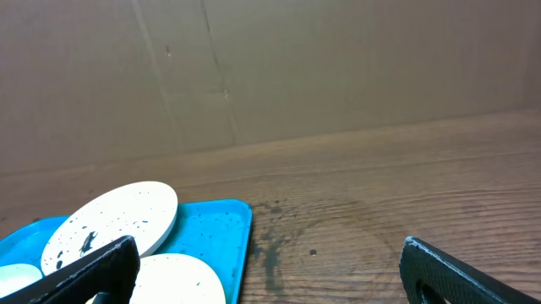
Which is the more distant of the spot at pixel column 342, row 279 and the spot at pixel column 329, row 39?
Answer:
The spot at pixel column 329, row 39 is farther.
Give the depth of the spot at pixel column 202, row 95 relative to the camera.
Answer:
It's roughly 61.2 centimetres from the lens.
Between the spot at pixel column 142, row 242 and the spot at pixel column 487, row 247, which is nearer the lens?
Answer:
the spot at pixel column 487, row 247
I want to know how far the spot at pixel column 178, row 104 is from the camera.
Answer:
Its depth is about 62.6 centimetres.
Depth estimate for the spot at pixel column 445, row 219, please.
Answer:
Looks like 32.9 centimetres.
Taking depth into account, what's the distance between the spot at pixel column 329, row 39 and the spot at pixel column 445, row 219?
Answer:
~37.8 centimetres
